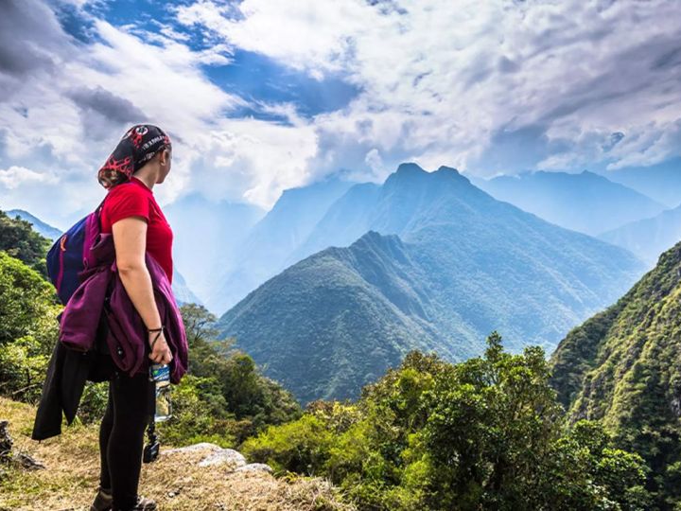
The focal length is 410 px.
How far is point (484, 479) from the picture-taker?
1194 cm

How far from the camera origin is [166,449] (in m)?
5.18

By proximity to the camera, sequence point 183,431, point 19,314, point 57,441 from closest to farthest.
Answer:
point 57,441, point 19,314, point 183,431

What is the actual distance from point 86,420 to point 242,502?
171 inches

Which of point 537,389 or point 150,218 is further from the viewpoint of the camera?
point 537,389

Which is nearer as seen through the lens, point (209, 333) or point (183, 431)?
point (183, 431)

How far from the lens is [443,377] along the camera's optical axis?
1505 centimetres

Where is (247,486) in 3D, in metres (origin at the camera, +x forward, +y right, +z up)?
(3.63, -0.84, -2.07)

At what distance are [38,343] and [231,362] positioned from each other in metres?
31.0

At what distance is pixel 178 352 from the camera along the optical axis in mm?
2325

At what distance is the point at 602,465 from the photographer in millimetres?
13097

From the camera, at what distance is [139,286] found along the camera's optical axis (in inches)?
80.1

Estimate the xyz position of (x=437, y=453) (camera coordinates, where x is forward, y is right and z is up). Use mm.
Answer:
(11821, 2775, -5709)

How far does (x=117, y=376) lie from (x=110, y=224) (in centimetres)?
81

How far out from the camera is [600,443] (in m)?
14.5

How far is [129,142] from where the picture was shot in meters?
2.30

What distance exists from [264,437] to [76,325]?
62.4ft

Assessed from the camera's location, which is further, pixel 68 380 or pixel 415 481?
pixel 415 481

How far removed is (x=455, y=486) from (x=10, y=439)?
11304 mm

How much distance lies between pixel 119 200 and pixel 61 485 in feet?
8.44

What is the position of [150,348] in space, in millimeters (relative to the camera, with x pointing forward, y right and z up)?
(2080, -981, -481)

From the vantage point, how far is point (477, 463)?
1183cm

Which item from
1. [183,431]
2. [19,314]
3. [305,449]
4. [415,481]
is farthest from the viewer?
[305,449]
